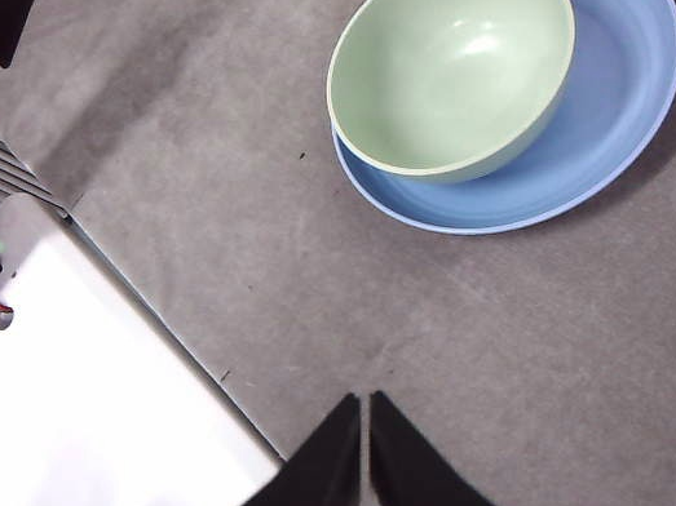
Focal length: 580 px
Operator: The surface at x=200, y=408 and the surface at x=653, y=129: which of them is farther from the lens?
Robot: the surface at x=200, y=408
Operator: Is the bowl @ x=451, y=70 more than 20 centimetres from where the picture was taken? Answer yes or no.
Robot: yes
Operator: Is the surface at x=145, y=360 at less than 20 centimetres from the camera? Answer yes or no.
Robot: no
Operator: Find a plate. Give the pixel, then the depth in centimetres.
Robot: x=612, y=106, 32.2 centimetres
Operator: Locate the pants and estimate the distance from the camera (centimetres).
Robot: not in frame
